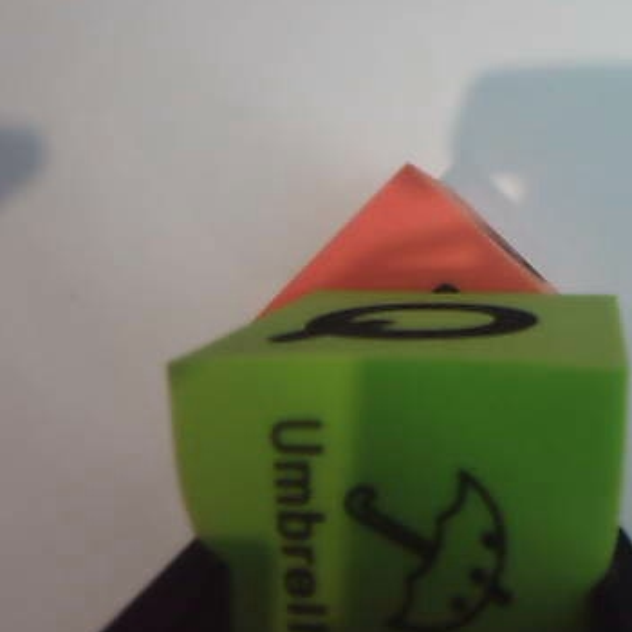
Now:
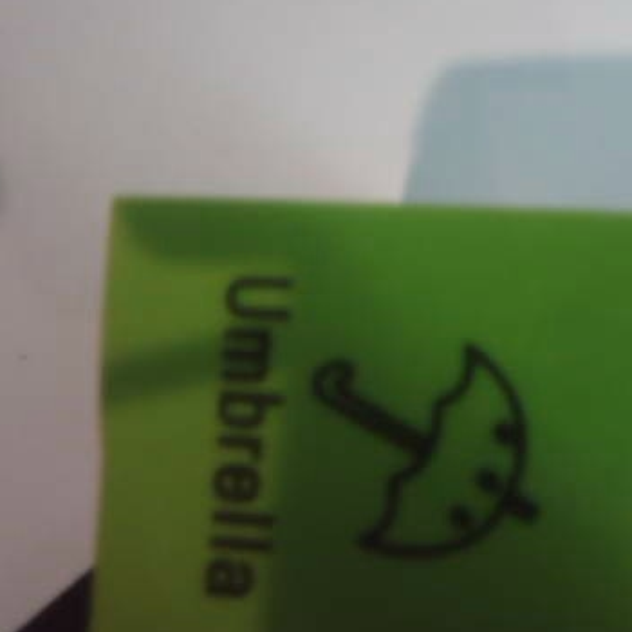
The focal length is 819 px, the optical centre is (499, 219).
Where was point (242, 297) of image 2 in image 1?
moved
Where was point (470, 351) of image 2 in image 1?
moved
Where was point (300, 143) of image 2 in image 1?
[301, 103]
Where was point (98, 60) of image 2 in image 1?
[128, 42]
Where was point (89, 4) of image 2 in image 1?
out of view
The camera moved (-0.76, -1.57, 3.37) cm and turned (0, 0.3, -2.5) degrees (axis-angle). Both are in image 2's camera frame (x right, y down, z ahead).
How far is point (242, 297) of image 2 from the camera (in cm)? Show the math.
Same point in image 1: it moved, so can't triangulate
Estimated depth ~ 7.3 cm
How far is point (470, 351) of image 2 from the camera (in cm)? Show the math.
Same point in image 1: it moved, so can't triangulate
Estimated depth ~ 7.1 cm
